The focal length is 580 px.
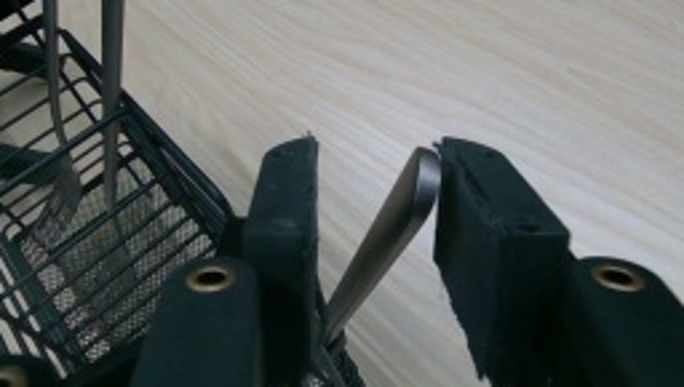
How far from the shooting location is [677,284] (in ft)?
0.915

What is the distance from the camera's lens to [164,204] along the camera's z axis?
34.3 centimetres

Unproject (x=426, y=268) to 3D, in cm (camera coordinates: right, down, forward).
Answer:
(4.2, 3.7, 29.9)

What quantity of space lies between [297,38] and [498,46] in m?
0.137

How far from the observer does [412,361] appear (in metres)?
0.276

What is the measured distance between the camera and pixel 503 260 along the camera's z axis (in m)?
0.076

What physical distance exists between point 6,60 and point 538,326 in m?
0.417

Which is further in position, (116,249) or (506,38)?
(506,38)

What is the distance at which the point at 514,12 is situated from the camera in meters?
0.390

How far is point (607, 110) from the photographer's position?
1.104ft

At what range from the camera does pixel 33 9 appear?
0.467m

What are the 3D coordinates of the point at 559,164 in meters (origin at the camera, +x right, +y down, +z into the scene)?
(0.120, -0.017, 0.322)

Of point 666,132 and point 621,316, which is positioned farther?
point 666,132

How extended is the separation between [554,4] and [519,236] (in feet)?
1.192

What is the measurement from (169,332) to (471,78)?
32.9cm

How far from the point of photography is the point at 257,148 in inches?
14.01

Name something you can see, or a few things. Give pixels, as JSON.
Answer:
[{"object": "leaning utensil handle", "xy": [378, 238]}]
